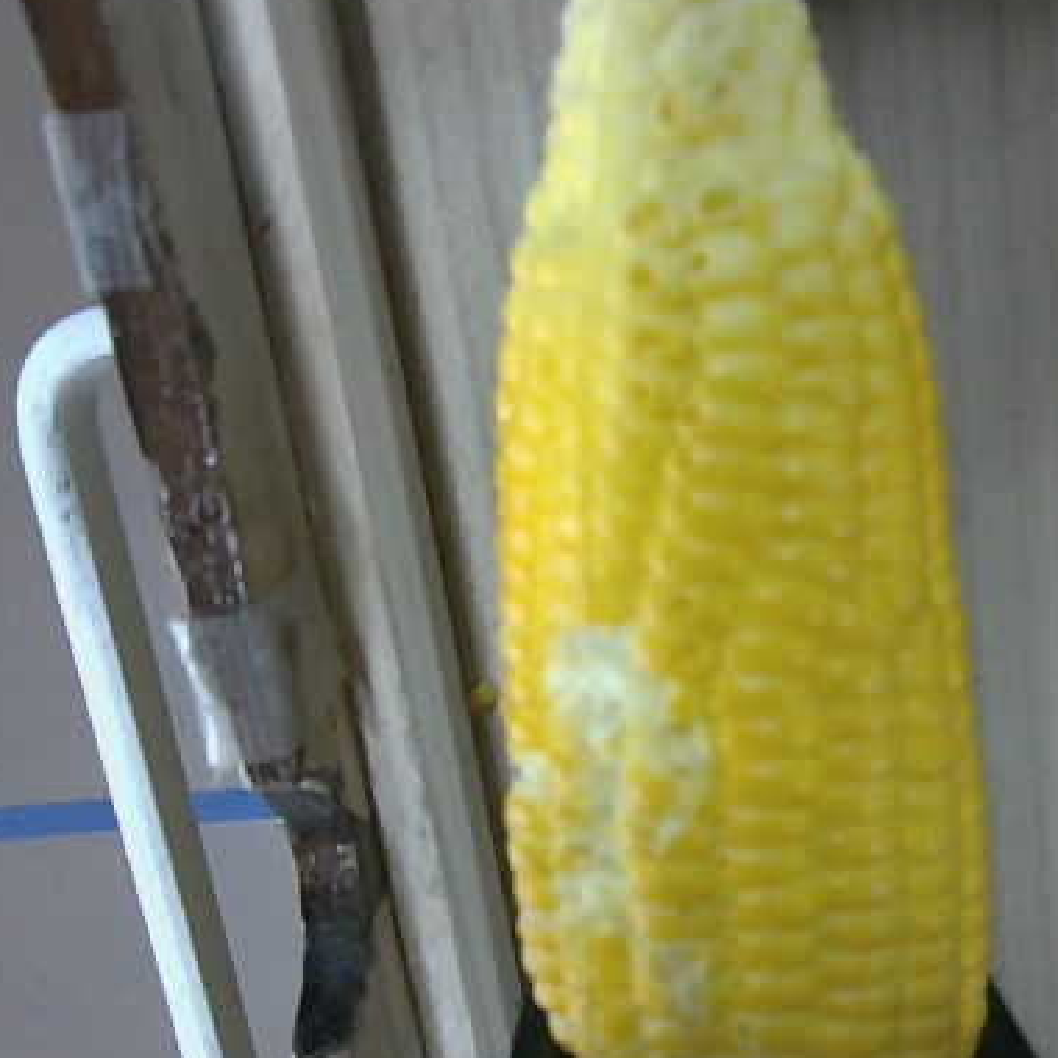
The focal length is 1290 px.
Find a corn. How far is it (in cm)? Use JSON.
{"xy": [744, 803], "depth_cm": 11.4}
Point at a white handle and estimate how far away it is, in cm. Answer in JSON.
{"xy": [70, 371], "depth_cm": 19.6}
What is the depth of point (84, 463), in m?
0.203
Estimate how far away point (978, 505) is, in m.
0.229
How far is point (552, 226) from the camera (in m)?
0.115
